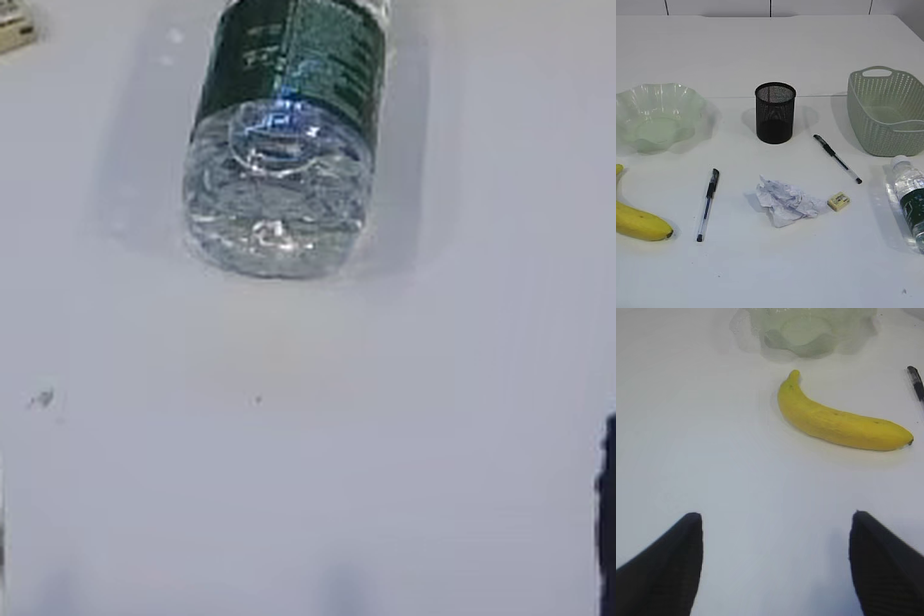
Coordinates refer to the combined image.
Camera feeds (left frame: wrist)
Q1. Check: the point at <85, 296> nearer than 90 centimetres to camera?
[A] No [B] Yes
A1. [B]

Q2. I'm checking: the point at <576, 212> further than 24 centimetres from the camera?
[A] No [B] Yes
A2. [B]

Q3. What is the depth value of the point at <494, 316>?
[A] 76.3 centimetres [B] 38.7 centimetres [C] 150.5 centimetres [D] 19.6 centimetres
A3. [B]

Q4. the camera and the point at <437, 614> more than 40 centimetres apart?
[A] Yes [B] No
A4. [B]

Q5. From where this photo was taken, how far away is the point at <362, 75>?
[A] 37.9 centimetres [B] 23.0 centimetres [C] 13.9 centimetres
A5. [A]

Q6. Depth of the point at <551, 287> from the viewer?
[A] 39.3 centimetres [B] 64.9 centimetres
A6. [A]

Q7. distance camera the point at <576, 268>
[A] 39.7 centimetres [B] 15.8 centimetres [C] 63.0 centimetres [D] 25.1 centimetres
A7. [A]

